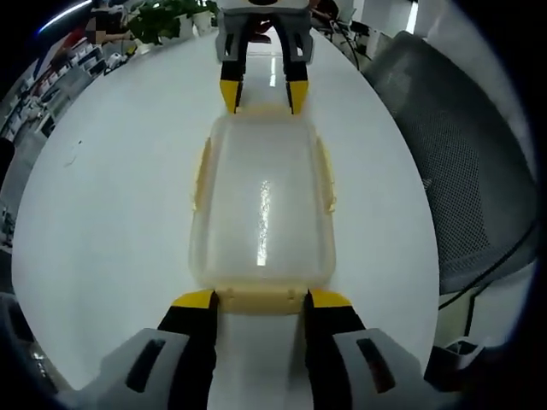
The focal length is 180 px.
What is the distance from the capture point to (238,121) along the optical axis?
189 millimetres

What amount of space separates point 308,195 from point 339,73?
28.7 centimetres

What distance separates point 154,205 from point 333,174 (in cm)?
17.5

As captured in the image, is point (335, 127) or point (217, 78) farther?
point (217, 78)

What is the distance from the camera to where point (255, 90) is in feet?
0.72

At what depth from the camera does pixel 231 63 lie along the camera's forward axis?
0.461 ft

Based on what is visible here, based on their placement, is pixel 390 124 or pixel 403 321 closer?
pixel 403 321

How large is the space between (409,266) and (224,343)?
17.5 centimetres

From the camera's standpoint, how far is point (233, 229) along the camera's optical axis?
0.441ft

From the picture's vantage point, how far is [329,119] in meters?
0.20

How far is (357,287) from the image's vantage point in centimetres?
12.3

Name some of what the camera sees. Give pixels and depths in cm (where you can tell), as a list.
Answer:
- grey mesh chair (466, 162)
- container (262, 209): 13.8 cm

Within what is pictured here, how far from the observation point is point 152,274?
0.12m

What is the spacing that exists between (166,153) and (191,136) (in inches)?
1.37

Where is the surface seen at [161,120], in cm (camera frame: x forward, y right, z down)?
(20.2, -15.5, -12.3)

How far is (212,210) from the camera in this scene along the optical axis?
0.14m

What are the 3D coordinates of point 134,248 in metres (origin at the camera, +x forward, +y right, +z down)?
(0.133, -0.129, 0.040)

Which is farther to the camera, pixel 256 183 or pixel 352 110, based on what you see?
pixel 352 110
